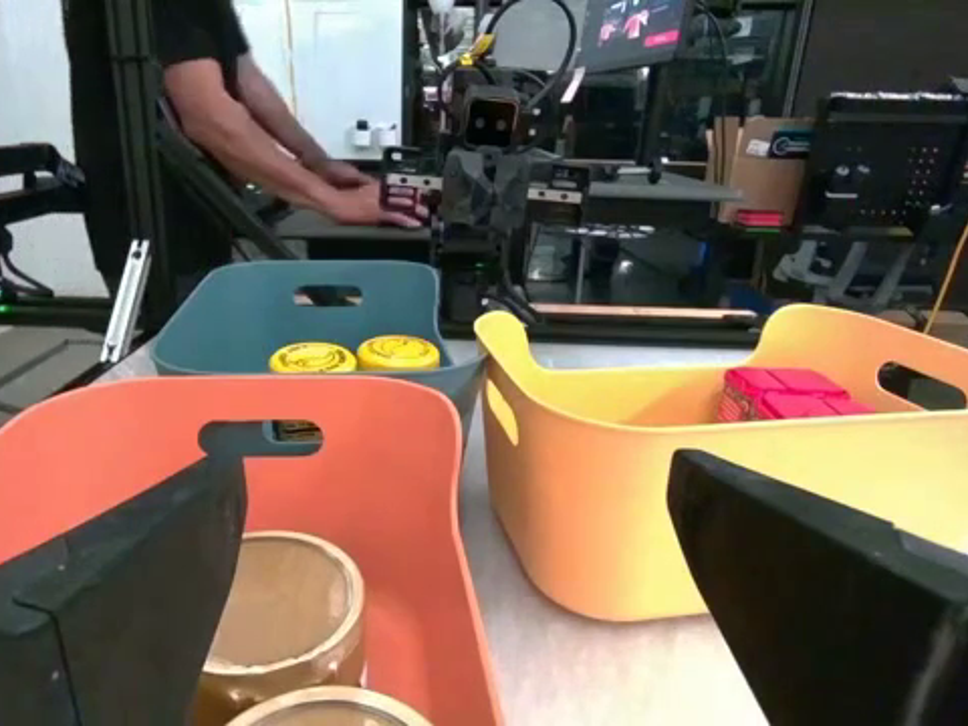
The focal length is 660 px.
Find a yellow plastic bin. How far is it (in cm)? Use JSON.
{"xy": [585, 426], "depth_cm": 27.5}
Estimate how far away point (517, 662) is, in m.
0.306
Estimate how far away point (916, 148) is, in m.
2.278
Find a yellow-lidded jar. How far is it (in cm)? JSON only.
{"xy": [388, 351], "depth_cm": 38.8}
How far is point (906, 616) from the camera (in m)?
0.063
